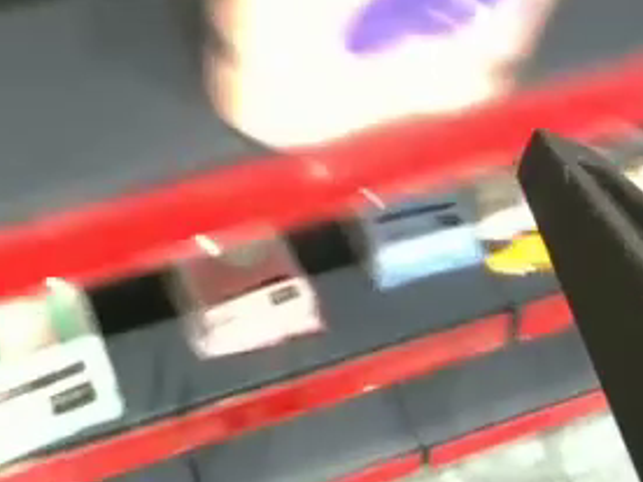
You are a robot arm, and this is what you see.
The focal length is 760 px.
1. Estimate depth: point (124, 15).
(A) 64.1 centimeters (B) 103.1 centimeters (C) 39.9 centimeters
(C) 39.9 centimeters
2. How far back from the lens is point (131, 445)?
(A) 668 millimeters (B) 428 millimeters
(A) 668 millimeters
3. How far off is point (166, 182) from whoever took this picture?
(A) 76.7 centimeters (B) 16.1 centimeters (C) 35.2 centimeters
(C) 35.2 centimeters
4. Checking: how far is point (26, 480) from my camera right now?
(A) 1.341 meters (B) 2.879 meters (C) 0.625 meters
(C) 0.625 meters
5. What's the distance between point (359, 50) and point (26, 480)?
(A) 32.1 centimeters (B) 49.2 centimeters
(B) 49.2 centimeters
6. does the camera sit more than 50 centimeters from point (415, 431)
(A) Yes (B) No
(A) Yes
